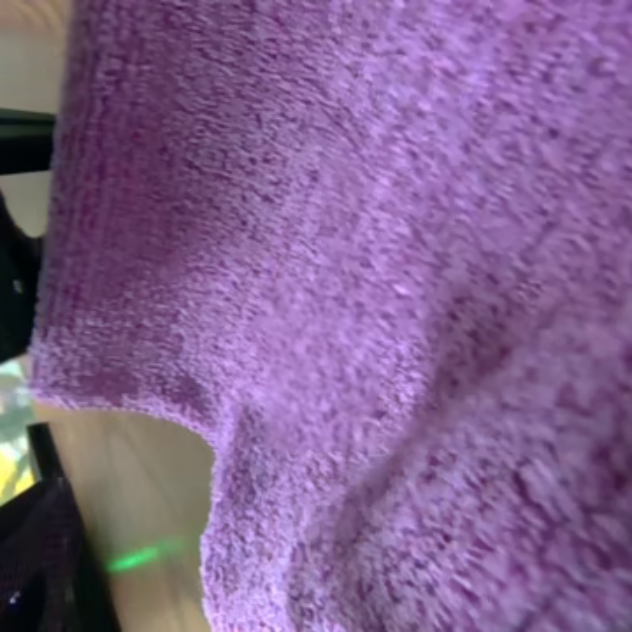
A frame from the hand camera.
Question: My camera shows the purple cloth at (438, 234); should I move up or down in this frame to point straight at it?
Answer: up

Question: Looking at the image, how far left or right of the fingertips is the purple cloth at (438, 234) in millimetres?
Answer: 30mm to the right

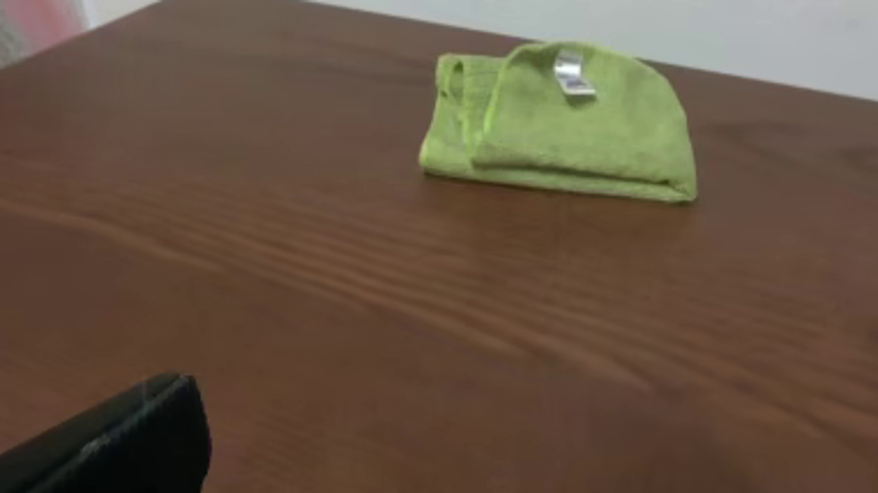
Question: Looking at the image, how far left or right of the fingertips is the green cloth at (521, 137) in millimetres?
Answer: 15mm to the left

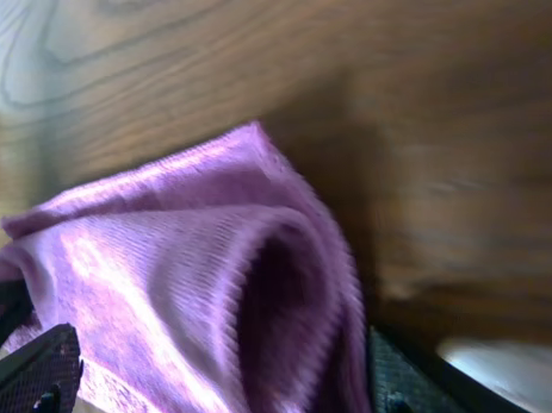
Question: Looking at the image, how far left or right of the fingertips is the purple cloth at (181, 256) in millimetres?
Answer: 11mm to the left

